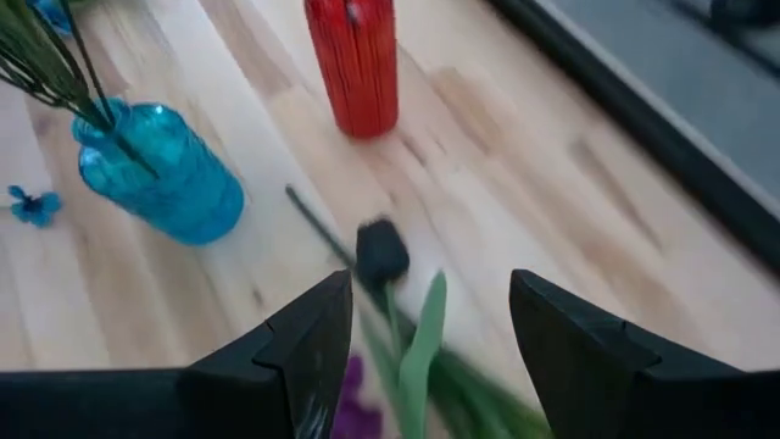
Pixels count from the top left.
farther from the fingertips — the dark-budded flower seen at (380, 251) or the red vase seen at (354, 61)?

The red vase.

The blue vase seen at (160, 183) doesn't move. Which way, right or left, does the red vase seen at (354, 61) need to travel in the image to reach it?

Left.

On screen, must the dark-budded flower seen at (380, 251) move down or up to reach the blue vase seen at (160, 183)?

Up.

